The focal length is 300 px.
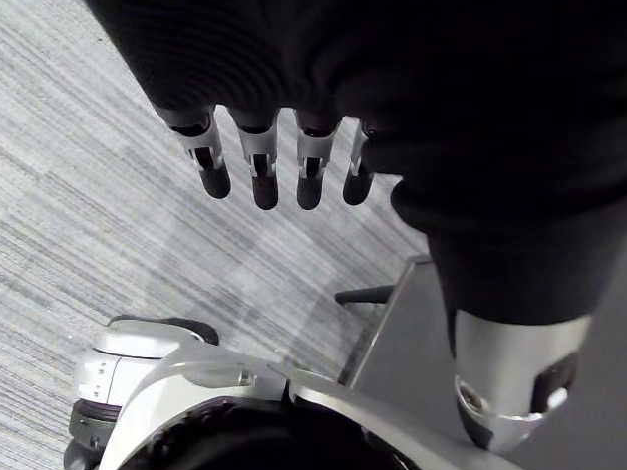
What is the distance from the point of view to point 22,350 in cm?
48.5

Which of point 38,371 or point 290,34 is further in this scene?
point 38,371

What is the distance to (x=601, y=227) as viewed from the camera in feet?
0.159

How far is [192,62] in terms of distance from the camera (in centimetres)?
7.1

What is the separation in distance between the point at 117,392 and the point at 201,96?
0.873ft

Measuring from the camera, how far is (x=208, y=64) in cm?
7.1

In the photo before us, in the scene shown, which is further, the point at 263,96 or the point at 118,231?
the point at 118,231

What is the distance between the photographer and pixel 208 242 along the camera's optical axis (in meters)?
0.615

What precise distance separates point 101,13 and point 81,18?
0.715 meters

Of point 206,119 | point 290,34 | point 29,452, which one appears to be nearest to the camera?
point 290,34

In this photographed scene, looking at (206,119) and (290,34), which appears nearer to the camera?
(290,34)

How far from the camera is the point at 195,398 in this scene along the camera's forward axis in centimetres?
10.9

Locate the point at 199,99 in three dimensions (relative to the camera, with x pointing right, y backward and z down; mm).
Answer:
(-32, -89, -39)

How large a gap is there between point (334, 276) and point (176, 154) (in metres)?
0.423

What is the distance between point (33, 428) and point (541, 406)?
69.8 cm

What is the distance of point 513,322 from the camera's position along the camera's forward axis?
61mm

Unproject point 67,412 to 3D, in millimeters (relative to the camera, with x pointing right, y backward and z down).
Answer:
(-405, -497, 293)

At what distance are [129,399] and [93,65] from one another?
0.647 metres

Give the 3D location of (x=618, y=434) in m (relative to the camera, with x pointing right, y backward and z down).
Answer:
(0.206, -0.191, 0.135)

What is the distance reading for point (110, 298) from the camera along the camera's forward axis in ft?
1.766

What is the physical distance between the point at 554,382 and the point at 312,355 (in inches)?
26.05

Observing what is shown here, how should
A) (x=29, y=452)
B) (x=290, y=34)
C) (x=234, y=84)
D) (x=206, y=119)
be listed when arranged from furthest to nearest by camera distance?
(x=29, y=452) → (x=206, y=119) → (x=234, y=84) → (x=290, y=34)

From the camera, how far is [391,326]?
1.542ft
